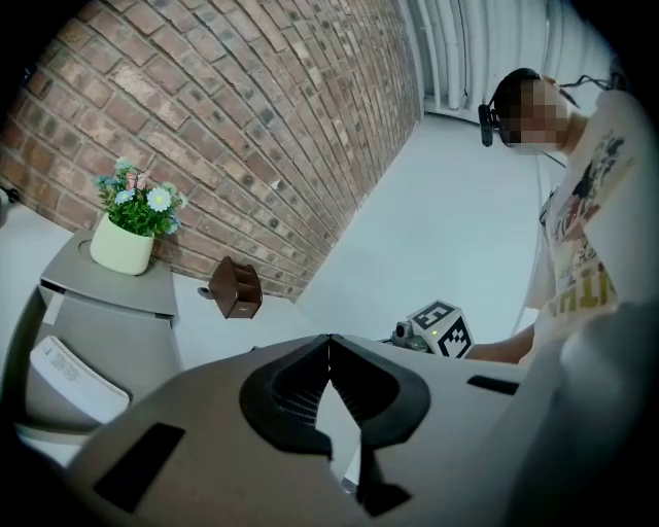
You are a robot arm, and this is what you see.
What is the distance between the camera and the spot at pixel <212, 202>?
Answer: The camera is 356 millimetres from the spot at pixel <212, 202>.
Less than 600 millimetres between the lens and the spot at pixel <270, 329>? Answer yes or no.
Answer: yes
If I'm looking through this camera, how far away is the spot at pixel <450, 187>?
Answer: Roughly 764 millimetres.
